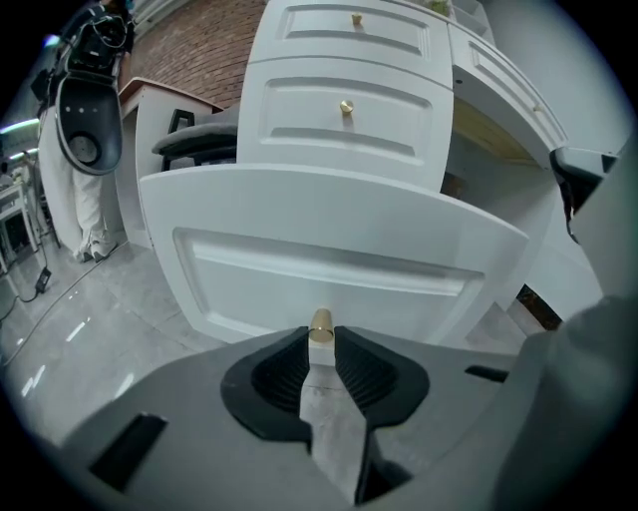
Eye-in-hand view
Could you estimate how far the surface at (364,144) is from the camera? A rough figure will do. 0.21 meters
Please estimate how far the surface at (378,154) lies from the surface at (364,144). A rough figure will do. 0.03 meters
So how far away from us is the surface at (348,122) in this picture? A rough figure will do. 0.20 meters
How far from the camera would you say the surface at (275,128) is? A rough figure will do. 0.21 meters
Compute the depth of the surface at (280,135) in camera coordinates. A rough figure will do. 0.21 meters
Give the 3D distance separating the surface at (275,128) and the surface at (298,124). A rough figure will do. 0.04 meters
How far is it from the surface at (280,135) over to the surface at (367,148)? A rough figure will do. 0.15 meters
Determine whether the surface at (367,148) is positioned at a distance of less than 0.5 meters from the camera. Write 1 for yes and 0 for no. 1
